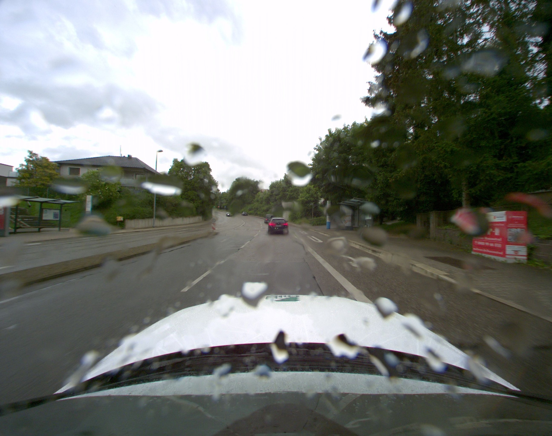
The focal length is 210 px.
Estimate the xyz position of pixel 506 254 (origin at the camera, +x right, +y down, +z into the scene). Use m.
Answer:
(7.14, 1.18, 6.52)

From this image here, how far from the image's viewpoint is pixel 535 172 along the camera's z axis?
726cm

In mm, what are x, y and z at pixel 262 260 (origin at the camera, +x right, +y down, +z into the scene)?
(-613, 1534, 7266)

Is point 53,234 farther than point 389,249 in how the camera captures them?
Yes

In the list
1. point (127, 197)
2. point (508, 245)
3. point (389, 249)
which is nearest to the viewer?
point (508, 245)

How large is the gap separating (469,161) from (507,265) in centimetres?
498

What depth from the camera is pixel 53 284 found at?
15.7 ft

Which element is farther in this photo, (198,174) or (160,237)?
(198,174)

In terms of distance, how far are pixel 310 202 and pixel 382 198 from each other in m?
21.0

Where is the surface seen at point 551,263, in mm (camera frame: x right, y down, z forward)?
(7370, 1242, 5601)

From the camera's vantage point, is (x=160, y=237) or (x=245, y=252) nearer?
(x=245, y=252)

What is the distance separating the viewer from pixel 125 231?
903 inches

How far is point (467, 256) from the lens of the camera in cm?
720

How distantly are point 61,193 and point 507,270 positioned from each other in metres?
40.9

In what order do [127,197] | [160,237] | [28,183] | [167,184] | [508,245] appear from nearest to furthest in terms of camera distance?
[508,245]
[160,237]
[127,197]
[28,183]
[167,184]

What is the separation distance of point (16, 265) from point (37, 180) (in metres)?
36.4

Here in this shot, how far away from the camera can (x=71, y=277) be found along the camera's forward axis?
211 inches

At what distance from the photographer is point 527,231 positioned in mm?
6512

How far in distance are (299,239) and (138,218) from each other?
22002mm

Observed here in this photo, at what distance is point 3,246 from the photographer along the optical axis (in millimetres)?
12171

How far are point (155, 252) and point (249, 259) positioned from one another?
15.2 ft

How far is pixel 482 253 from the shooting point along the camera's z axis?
24.5 ft

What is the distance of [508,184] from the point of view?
869 centimetres
